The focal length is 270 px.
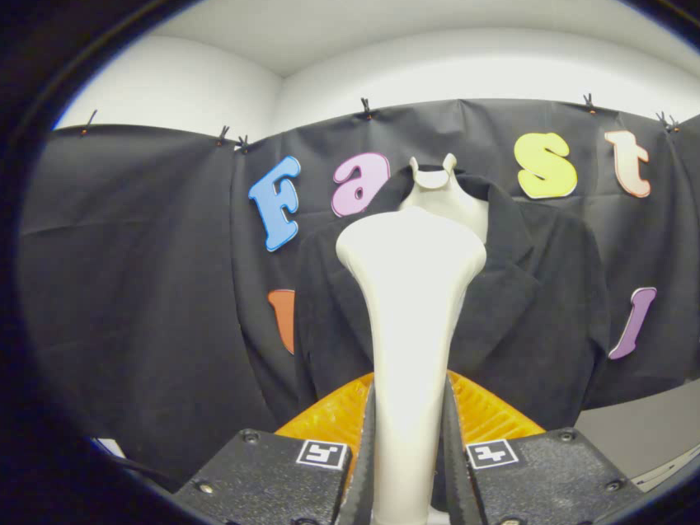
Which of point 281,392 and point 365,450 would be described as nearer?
point 365,450

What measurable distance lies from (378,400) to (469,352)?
17.6cm

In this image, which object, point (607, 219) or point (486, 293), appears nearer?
point (486, 293)

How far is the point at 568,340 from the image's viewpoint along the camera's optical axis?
20.4 centimetres

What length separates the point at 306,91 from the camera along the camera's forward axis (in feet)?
3.914

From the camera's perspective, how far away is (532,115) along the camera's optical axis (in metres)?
0.557

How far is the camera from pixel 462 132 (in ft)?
2.215

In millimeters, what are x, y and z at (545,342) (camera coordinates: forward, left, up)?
(215, -204, -101)

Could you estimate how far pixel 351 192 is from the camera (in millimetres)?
810

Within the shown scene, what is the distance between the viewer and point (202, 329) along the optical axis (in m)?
0.789

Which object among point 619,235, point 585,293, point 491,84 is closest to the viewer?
point 585,293

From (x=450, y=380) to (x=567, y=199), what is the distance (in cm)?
72.8

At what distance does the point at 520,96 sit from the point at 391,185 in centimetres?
79.2

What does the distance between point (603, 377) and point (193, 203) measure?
1566 mm

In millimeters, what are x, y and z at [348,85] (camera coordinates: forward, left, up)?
(1036, 81, 1004)

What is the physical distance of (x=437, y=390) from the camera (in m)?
0.102

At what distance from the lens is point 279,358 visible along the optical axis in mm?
880

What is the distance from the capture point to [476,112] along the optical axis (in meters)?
0.649

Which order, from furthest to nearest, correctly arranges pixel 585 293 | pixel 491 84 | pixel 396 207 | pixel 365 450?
pixel 491 84
pixel 396 207
pixel 585 293
pixel 365 450

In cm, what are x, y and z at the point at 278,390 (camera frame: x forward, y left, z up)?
(88.8, 30.8, -54.9)

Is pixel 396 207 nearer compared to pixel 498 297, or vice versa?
pixel 498 297

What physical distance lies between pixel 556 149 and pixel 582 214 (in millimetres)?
242

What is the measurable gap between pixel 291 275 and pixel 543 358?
0.777 metres
